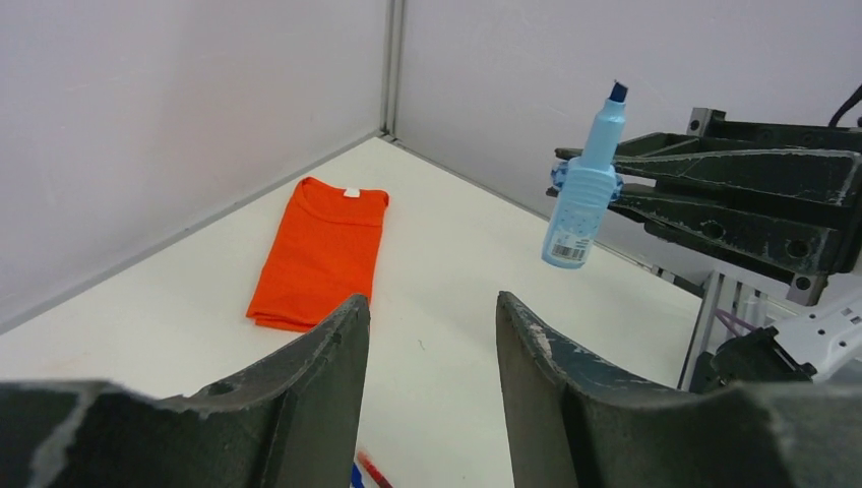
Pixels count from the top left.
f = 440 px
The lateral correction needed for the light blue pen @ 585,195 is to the right.
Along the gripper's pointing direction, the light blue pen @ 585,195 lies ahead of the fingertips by 4.0 cm.
